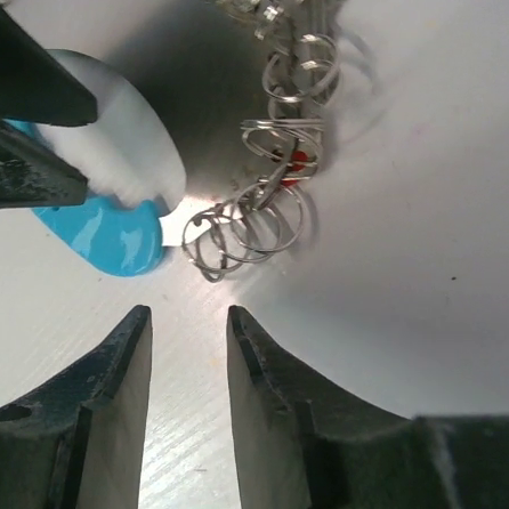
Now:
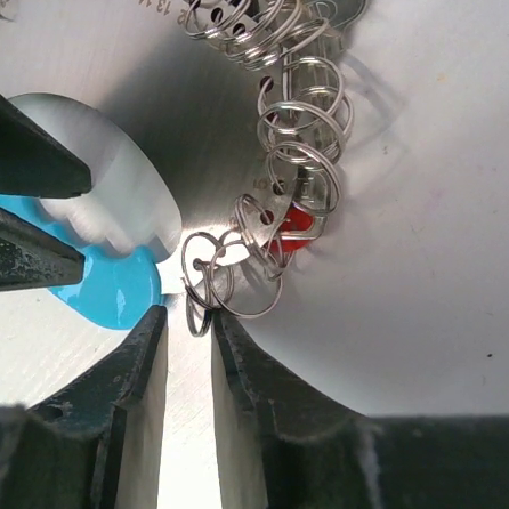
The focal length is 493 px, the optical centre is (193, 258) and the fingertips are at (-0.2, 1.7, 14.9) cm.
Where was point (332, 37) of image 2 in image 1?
out of view
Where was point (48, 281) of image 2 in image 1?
[54, 200]
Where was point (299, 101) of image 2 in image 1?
[294, 52]
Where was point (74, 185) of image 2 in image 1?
[82, 113]
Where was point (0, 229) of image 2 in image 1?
[12, 145]
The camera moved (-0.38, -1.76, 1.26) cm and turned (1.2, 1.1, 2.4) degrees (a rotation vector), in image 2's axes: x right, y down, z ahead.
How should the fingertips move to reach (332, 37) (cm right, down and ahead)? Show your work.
Match in image 1: out of view, so can't triangulate
Estimated depth ≈ 13.0 cm
Right of the camera = (x - centre x) * depth / focal length = (332 - 193) * 13.0 / 493 = 3.7 cm
Down from the camera = (y - centre y) * depth / focal length = (37 - 258) * 13.0 / 493 = -5.8 cm
From the fingertips = (right, down, depth) - fingertips = (3.7, -5.8, 13.0) - (-0.2, 1.7, 14.9) = (3.9, -7.5, -1.9) cm
Is that point where the fingertips would close? no
